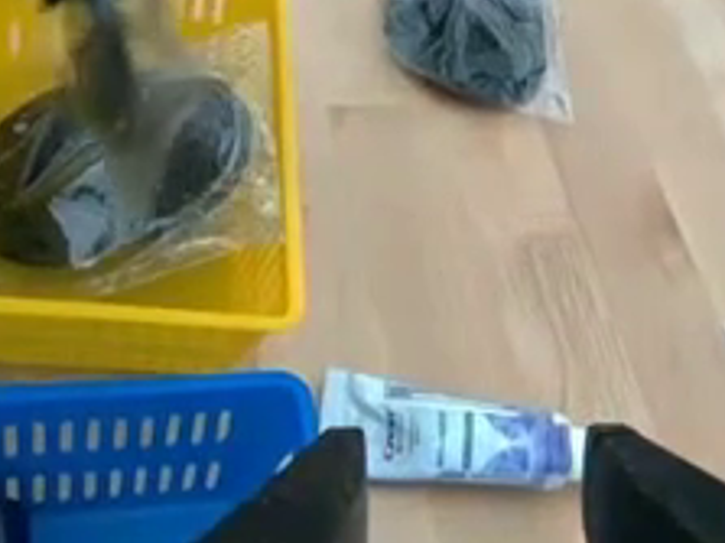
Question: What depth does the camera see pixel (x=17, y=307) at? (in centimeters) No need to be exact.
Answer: 28

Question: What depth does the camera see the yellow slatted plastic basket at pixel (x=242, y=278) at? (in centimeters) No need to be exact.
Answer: 32

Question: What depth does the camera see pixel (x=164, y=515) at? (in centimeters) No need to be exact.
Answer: 31

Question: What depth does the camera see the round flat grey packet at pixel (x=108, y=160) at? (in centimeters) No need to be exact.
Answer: 32

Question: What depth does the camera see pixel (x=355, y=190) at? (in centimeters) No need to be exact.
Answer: 40

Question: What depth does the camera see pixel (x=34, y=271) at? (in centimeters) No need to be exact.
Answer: 33

